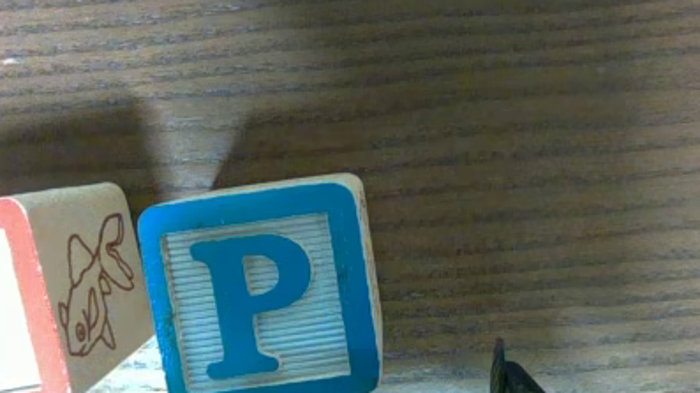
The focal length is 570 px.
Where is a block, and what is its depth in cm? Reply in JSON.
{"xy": [256, 251], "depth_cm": 7.6}
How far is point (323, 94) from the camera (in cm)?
10.4
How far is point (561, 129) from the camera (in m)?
0.105
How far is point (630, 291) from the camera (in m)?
0.109
